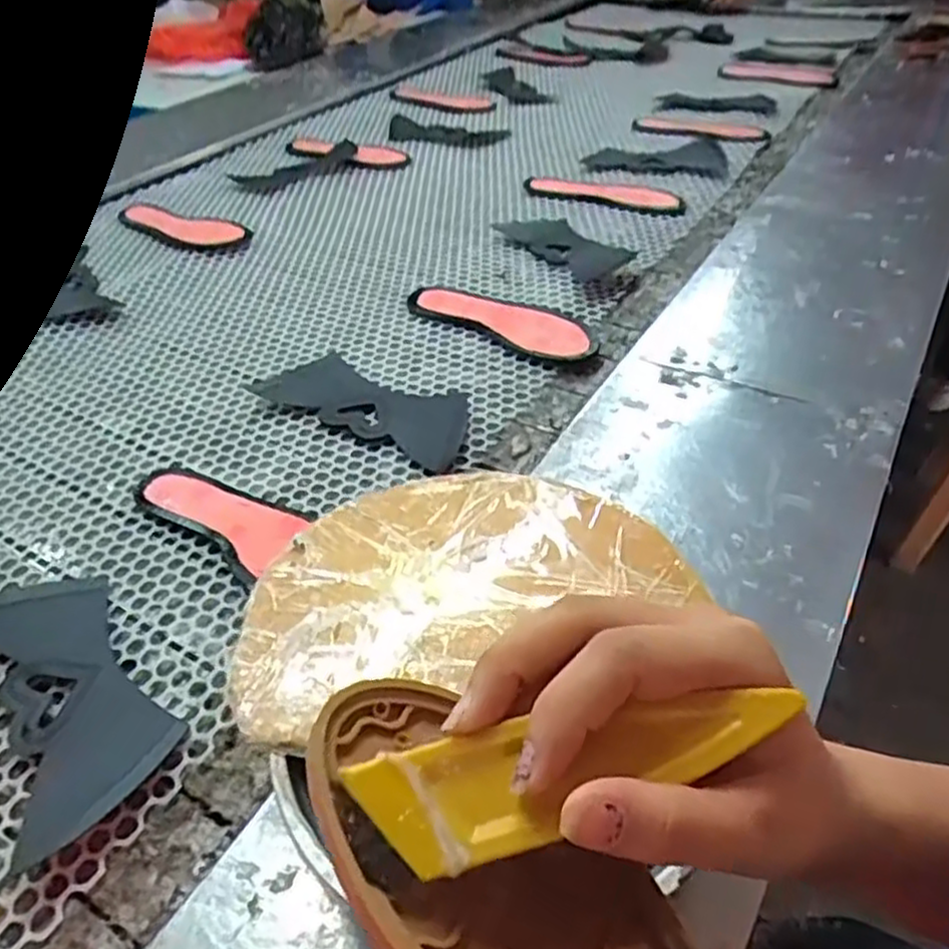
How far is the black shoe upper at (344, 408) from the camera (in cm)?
69.7
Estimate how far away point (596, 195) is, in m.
1.042
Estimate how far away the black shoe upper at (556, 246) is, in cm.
92.3
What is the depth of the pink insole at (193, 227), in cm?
99.3
